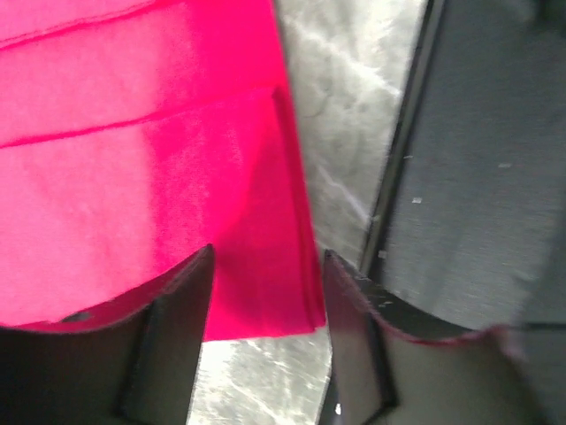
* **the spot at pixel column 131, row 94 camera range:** 6.1 inches
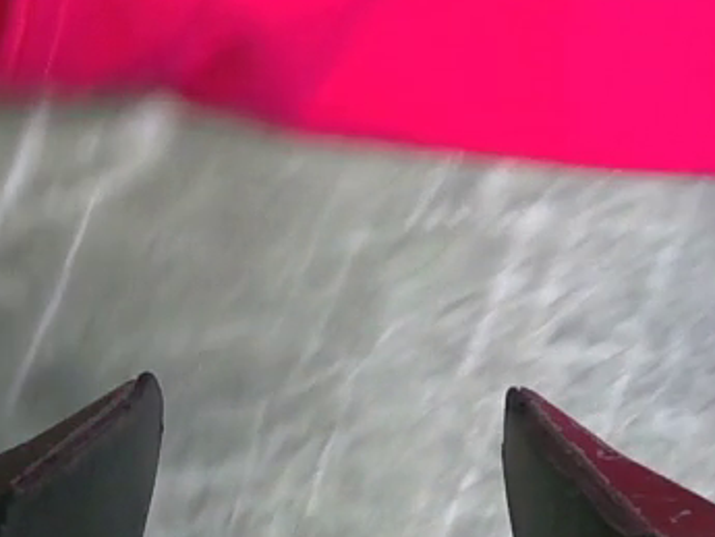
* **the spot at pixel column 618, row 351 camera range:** 14.6 inches
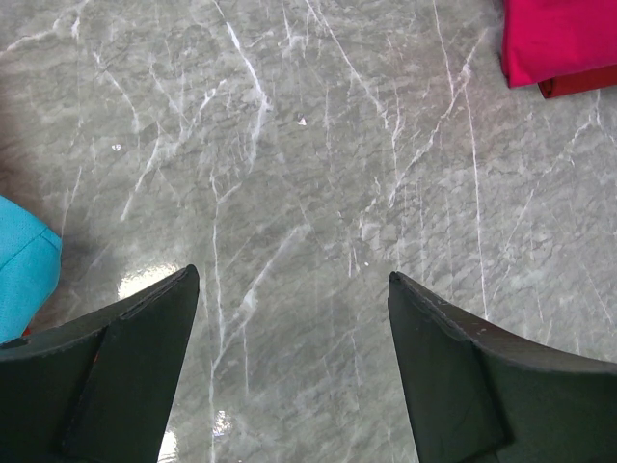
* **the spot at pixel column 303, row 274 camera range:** 14.1 inches
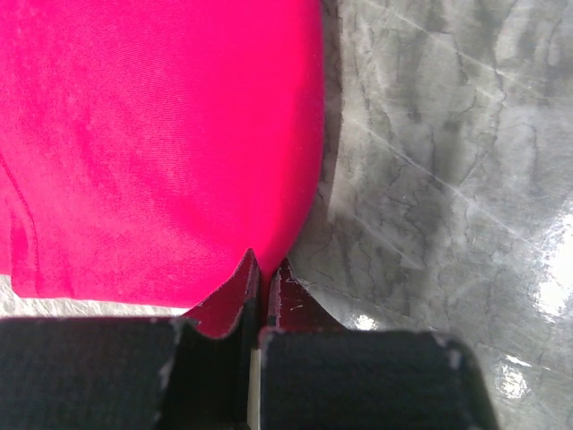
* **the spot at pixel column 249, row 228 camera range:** 5.9 inches
